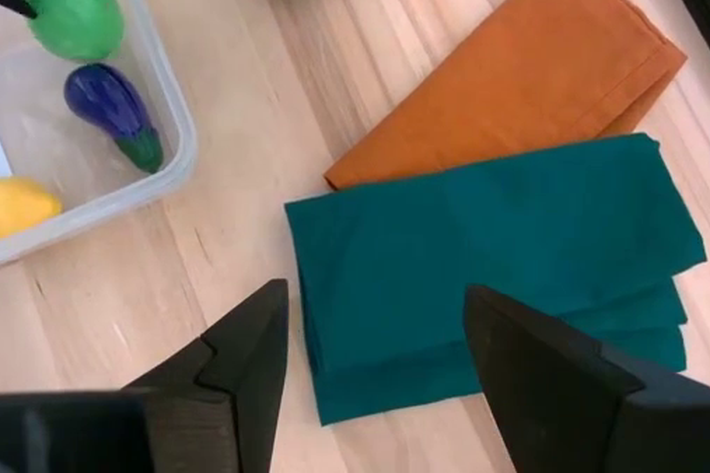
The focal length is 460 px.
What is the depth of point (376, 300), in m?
0.26
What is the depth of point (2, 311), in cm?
27.4
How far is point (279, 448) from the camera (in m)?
0.27
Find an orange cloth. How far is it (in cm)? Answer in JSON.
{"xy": [516, 76], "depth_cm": 29.8}
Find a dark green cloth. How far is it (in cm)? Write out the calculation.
Pixel: (502, 272)
Opposite edges: (303, 306), (701, 245)
Size in pixels = √((701 - 303)² + (306 - 245)²) = 403 px
Physical size ≈ 23.3 cm
Depth = focal length × physical size / size in pixels = 460 × 23.3 / 403 = 26.6 cm
